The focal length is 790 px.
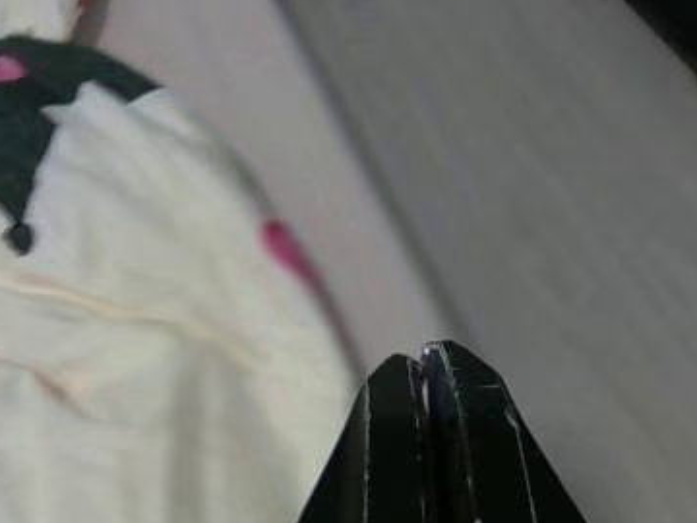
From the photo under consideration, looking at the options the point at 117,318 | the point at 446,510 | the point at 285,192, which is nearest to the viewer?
the point at 446,510

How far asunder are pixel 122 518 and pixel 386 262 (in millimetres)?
220

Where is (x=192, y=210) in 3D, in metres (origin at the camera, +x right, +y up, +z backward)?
(-0.085, 0.027, -0.441)

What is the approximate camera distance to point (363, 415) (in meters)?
0.086

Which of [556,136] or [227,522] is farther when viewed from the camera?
[556,136]

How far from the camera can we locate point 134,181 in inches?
17.56

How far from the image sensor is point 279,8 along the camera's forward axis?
0.631m

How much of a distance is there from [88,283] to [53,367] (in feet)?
0.154

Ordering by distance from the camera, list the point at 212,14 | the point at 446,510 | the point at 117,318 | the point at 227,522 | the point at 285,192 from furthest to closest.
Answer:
1. the point at 212,14
2. the point at 285,192
3. the point at 117,318
4. the point at 227,522
5. the point at 446,510

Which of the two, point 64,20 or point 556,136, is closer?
point 64,20

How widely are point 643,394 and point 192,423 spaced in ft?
1.999

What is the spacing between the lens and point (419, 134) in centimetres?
104.9

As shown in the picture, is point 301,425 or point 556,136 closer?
point 301,425

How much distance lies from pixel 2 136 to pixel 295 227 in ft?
0.581

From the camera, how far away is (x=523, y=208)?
3.184 ft

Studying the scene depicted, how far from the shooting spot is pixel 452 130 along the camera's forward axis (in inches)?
41.10

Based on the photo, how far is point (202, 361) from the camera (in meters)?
0.411

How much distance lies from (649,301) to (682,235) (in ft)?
0.320

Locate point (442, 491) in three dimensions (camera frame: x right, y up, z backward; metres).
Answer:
(0.009, -0.023, -0.077)

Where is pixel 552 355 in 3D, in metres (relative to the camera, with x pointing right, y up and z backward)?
(0.227, -0.105, -0.876)

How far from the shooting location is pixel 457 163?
1.017m

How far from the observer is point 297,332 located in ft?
1.370

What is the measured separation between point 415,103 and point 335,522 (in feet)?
3.384
